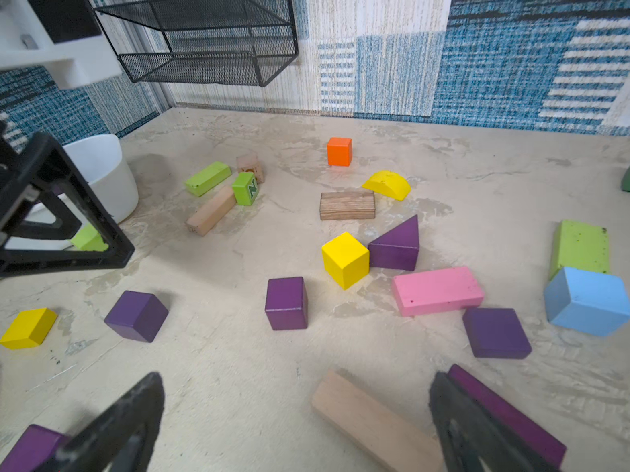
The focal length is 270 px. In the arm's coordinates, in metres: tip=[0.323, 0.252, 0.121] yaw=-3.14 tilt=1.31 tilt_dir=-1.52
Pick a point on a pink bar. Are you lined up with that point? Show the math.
Pink bar: pixel (442, 289)
Going straight down, the gripper lands at: (326, 465)
Error right in the picture ≈ 0.100 m
Error up in the picture ≈ 0.098 m
Picture right, in the arm's axes = (cos(yaw), sin(yaw)) = (cos(-3.14), sin(-3.14)) = (-1.000, -0.002)
Picture up, in the arm's axes = (-sin(yaw), cos(yaw)) = (0.002, -1.000)
Move = error right × picture right + error up × picture up = 0.100 × (-1.000, -0.002) + 0.098 × (0.002, -1.000) = (-0.100, -0.098) m
Goal = tip + move = (0.323, 0.252) + (-0.100, -0.098) = (0.223, 0.154) m
Distance to move = √((-0.100)² + (-0.098)²) = 0.140 m
Lined up (within 0.02 m)? 0.140 ≥ 0.02, so no
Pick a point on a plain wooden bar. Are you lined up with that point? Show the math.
Plain wooden bar: pixel (386, 437)
Going straight down, the gripper lands at: (326, 465)
Error right in the picture ≈ 0.037 m
Error up in the picture ≈ 0.009 m
Picture right, in the arm's axes = (cos(yaw), sin(yaw)) = (cos(-3.14), sin(-3.14)) = (-1.000, -0.002)
Picture up, in the arm's axes = (-sin(yaw), cos(yaw)) = (0.002, -1.000)
Move = error right × picture right + error up × picture up = 0.037 × (-1.000, -0.002) + 0.009 × (0.002, -1.000) = (-0.037, -0.009) m
Goal = tip + move = (0.323, 0.252) + (-0.037, -0.009) = (0.286, 0.243) m
Distance to move = √((-0.037)² + (-0.009)²) = 0.038 m
Lined up (within 0.02 m)? 0.038 ≥ 0.02, so no
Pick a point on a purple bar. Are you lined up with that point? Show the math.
Purple bar: pixel (528, 425)
Going straight down, the gripper lands at: (326, 465)
Error right in the picture ≈ 0.115 m
Error up in the picture ≈ 0.012 m
Picture right, in the arm's axes = (cos(yaw), sin(yaw)) = (cos(-3.14), sin(-3.14)) = (-1.000, -0.002)
Picture up, in the arm's axes = (-sin(yaw), cos(yaw)) = (0.002, -1.000)
Move = error right × picture right + error up × picture up = 0.115 × (-1.000, -0.002) + 0.012 × (0.002, -1.000) = (-0.115, -0.012) m
Goal = tip + move = (0.323, 0.252) + (-0.115, -0.012) = (0.208, 0.240) m
Distance to move = √((-0.115)² + (-0.012)²) = 0.116 m
Lined up (within 0.02 m)? 0.116 ≥ 0.02, so no
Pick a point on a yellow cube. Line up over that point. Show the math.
Yellow cube: pixel (346, 255)
Going straight down, the gripper lands at: (326, 465)
Error right in the picture ≈ 0.029 m
Error up in the picture ≈ 0.127 m
Picture right, in the arm's axes = (cos(yaw), sin(yaw)) = (cos(-3.14), sin(-3.14)) = (-1.000, -0.002)
Picture up, in the arm's axes = (-sin(yaw), cos(yaw)) = (0.002, -1.000)
Move = error right × picture right + error up × picture up = 0.029 × (-1.000, -0.002) + 0.127 × (0.002, -1.000) = (-0.029, -0.127) m
Goal = tip + move = (0.323, 0.252) + (-0.029, -0.127) = (0.294, 0.125) m
Distance to move = √((-0.029)² + (-0.127)²) = 0.130 m
Lined up already (within 0.02 m)? 0.130 ≥ 0.02, so no
